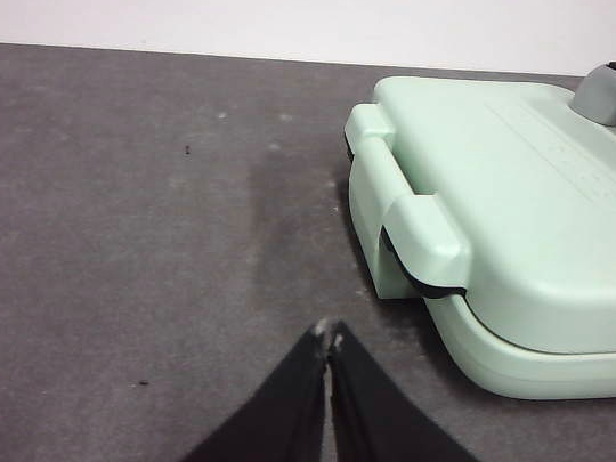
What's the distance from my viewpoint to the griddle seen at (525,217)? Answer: 23.3 centimetres from the camera.
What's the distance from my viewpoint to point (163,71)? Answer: 59.8 centimetres from the camera.
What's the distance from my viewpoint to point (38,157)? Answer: 41.2 centimetres from the camera.
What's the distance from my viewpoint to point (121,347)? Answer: 26.6 centimetres from the camera.
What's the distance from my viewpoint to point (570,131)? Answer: 32.1 centimetres from the camera.
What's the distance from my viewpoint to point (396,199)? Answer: 25.9 centimetres from the camera.
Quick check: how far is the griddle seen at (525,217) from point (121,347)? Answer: roughly 20.5 centimetres
